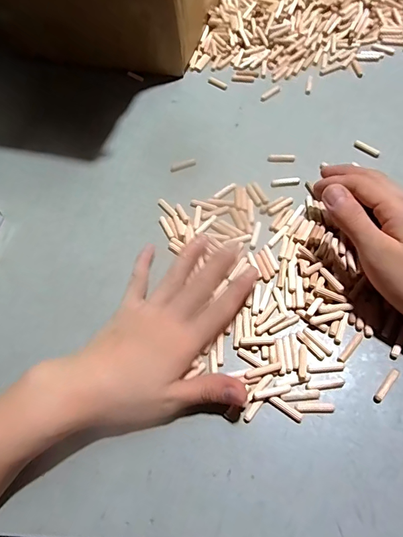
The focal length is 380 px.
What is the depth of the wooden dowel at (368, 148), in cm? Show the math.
Endpoints: (353, 142), (379, 155)
Actual span ≈ 3.1 cm
Apparent span = √((379 - 353)² + (155 - 142)²) = 29 px
Depth = focal length × actual span / apparent span = 380 × 3.1 / 29 = 40.6 cm
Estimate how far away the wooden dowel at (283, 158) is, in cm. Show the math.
Endpoints: (267, 158), (295, 158)
Actual span ≈ 3.2 cm
Apparent span = 295 - 267 = 28 px
Depth = focal length × actual span / apparent span = 380 × 3.2 / 28 = 43.4 cm
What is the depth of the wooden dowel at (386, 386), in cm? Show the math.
Endpoints: (396, 369), (375, 402)
Actual span ≈ 3.0 cm
Apparent span = √((396 - 375)² + (402 - 369)²) = 39 px
Depth = focal length × actual span / apparent span = 380 × 3.0 / 39 = 29.2 cm
